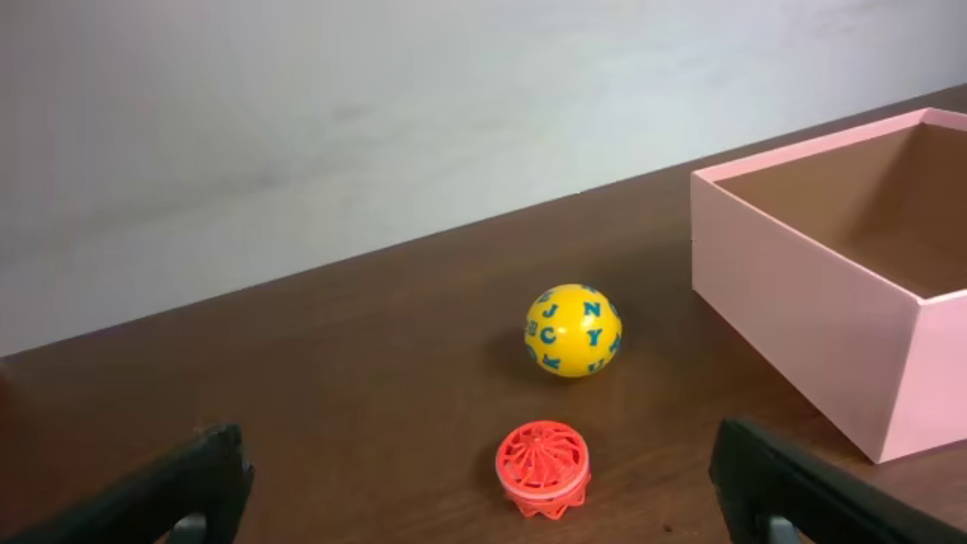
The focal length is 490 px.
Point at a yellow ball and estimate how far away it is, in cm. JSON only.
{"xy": [571, 330], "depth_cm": 31.8}
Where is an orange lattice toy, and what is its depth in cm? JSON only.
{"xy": [541, 454], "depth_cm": 27.3}
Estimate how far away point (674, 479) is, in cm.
27.0
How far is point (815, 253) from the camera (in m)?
0.261
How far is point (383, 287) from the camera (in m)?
0.542
